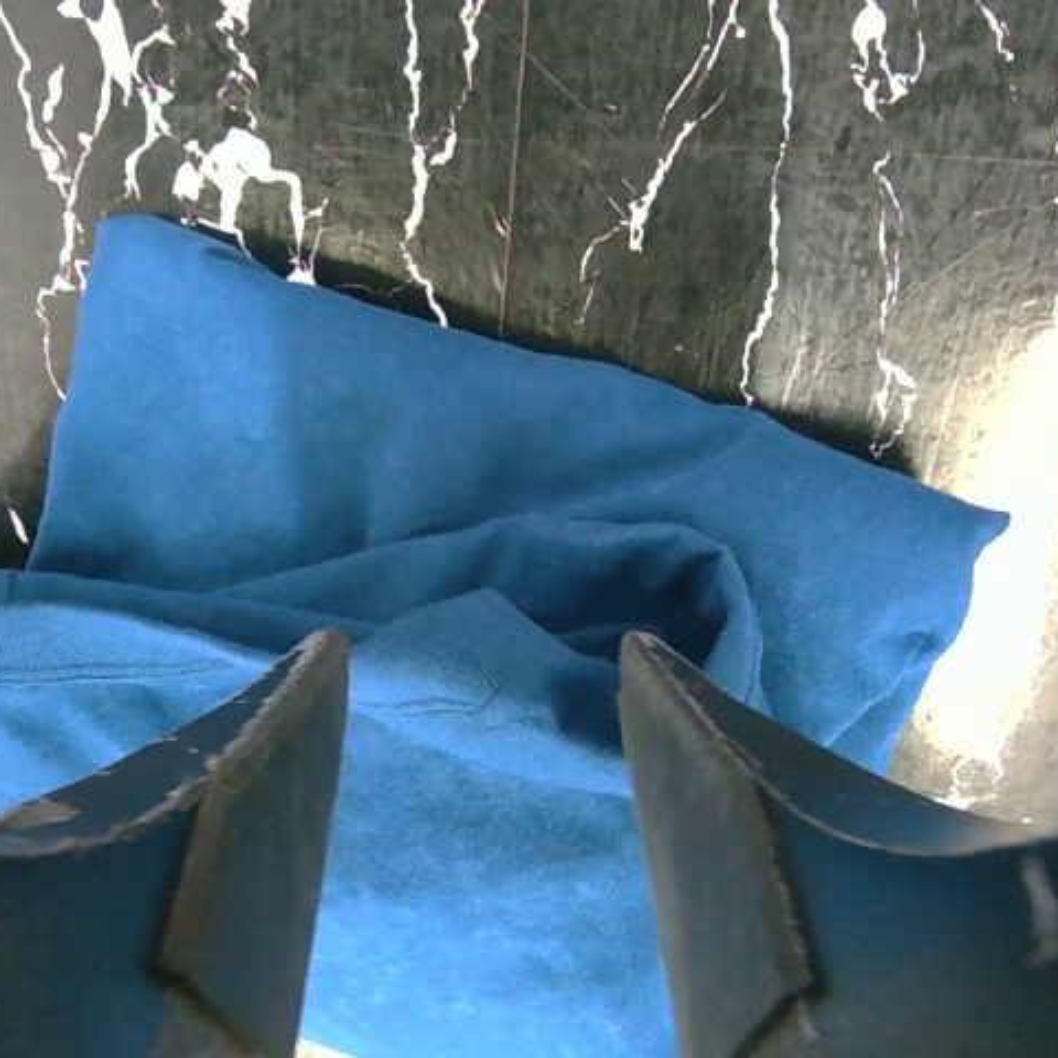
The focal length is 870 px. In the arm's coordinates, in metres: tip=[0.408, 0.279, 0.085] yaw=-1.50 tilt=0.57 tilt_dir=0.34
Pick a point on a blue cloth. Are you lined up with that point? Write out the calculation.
Blue cloth: at (287, 461)
Where the gripper would land: (500, 597)
Offset right in the picture: about -0.052 m
Offset up in the picture: about 0.021 m
Picture right, in the arm's axes = (cos(yaw), sin(yaw)) = (cos(-1.50), sin(-1.50)) = (0.071, -0.997)
Picture up, in the arm's axes = (-sin(yaw), cos(yaw)) = (0.997, 0.071)
Move = offset right * picture right + offset up * picture up = -0.052 * (0.071, -0.997) + 0.021 * (0.997, 0.071) = (0.017, 0.053) m
Target = tip + move = (0.408, 0.279) + (0.017, 0.053) = (0.425, 0.332) m
Length of the move = sqrt(0.017^2 + 0.053^2) = 0.056 m
Lined up (within 0.02 m)? 0.056 >= 0.02, so no
